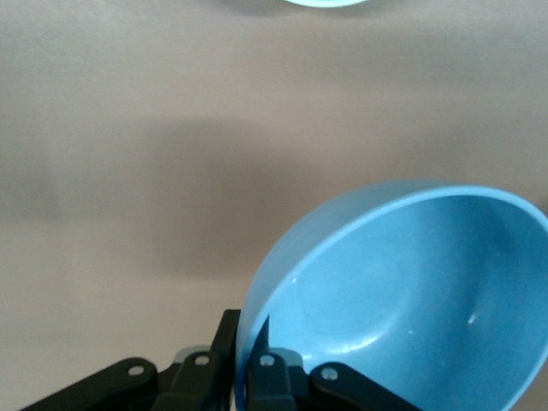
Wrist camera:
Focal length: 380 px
1. Depth estimate for the spot at column 306, row 4, please. A rough figure will do.
195 mm
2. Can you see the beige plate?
No
